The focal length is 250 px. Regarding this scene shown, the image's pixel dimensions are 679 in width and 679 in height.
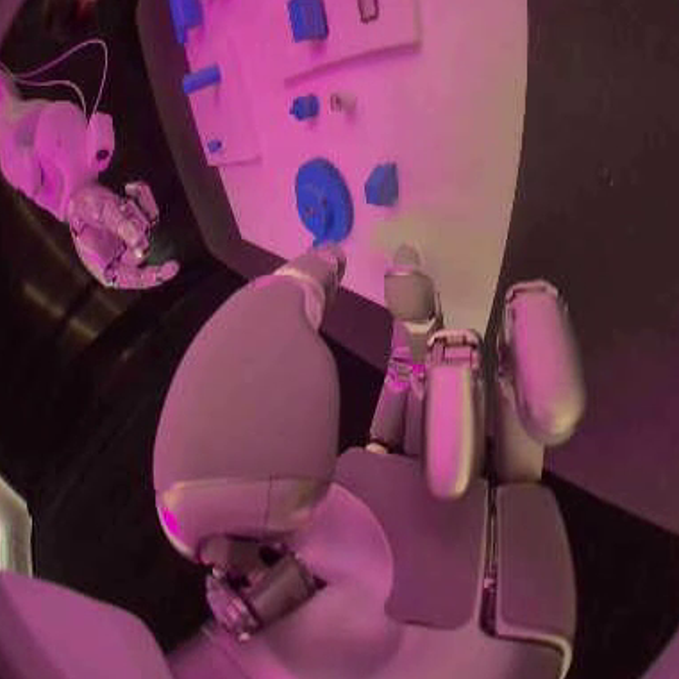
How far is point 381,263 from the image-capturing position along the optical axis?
194 millimetres

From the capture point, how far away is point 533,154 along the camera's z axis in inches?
2.97

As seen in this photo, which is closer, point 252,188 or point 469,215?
point 469,215

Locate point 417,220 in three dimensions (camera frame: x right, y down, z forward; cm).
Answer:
(5.1, -6.2, 14.5)

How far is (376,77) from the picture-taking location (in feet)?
0.339

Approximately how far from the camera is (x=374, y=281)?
0.216 metres

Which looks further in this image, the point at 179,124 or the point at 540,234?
the point at 179,124

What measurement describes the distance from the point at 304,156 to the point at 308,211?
40 mm

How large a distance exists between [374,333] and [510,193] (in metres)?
0.197

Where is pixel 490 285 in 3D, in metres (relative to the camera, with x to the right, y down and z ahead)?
(0.094, -0.026, 0.131)

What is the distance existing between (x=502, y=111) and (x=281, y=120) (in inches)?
6.83

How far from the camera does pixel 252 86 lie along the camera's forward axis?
0.162 meters

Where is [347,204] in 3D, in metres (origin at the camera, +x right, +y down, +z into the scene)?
(0.005, -0.081, 0.170)

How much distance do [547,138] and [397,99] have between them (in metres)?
0.081

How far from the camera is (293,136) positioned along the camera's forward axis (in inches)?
6.85

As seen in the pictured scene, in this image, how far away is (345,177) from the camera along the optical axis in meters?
0.165

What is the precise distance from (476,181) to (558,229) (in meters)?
0.049

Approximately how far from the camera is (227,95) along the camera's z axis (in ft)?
0.601

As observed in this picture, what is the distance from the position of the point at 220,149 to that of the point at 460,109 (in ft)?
0.903

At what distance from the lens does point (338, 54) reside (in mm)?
102

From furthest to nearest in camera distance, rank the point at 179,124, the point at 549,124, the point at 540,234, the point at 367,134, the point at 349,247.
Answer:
the point at 179,124 → the point at 349,247 → the point at 367,134 → the point at 540,234 → the point at 549,124

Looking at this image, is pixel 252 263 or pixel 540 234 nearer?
pixel 540 234

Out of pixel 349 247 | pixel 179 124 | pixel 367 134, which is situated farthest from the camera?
pixel 179 124
